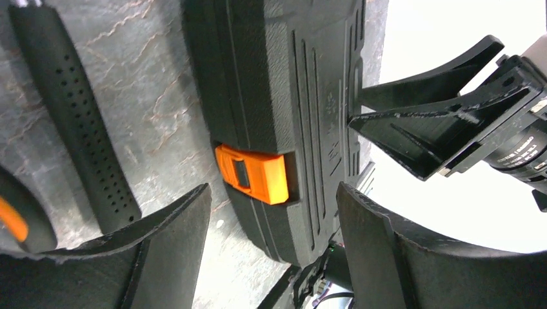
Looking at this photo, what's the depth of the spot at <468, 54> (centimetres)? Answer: Around 23.6 cm.
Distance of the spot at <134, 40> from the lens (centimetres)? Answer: Around 14.0 cm.
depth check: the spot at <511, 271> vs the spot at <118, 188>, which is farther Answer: The spot at <118, 188>.
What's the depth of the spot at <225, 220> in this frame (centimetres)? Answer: Around 23.7 cm.
